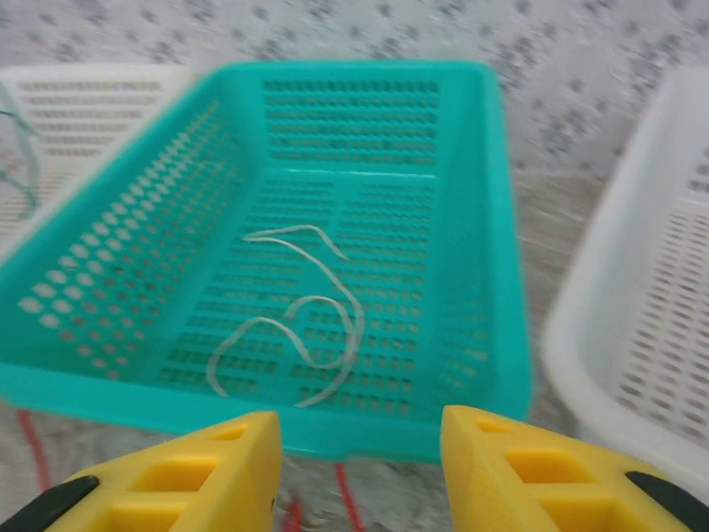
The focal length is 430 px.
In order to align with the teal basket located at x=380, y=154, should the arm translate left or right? right
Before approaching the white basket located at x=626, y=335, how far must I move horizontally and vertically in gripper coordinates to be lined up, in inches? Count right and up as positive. 6.9, -3.4
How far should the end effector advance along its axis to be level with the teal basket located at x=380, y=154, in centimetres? 36.6
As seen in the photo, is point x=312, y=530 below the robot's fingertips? yes
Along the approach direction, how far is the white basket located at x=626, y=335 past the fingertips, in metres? 0.162
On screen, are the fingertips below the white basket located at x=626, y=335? yes
